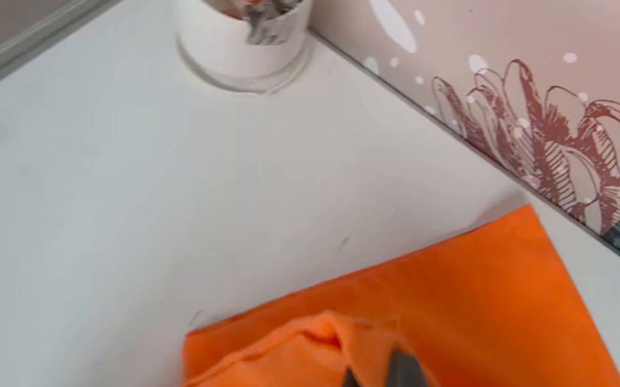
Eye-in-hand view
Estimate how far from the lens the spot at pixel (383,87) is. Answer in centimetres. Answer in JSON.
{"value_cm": 48.5}
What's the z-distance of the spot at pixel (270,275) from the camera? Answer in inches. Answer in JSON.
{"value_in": 15.9}
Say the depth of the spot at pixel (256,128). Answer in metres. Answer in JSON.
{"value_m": 0.453}
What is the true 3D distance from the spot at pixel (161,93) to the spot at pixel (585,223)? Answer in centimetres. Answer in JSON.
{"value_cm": 41.4}
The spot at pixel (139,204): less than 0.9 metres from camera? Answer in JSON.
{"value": true}
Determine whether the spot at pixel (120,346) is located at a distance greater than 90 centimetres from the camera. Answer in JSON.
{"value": false}
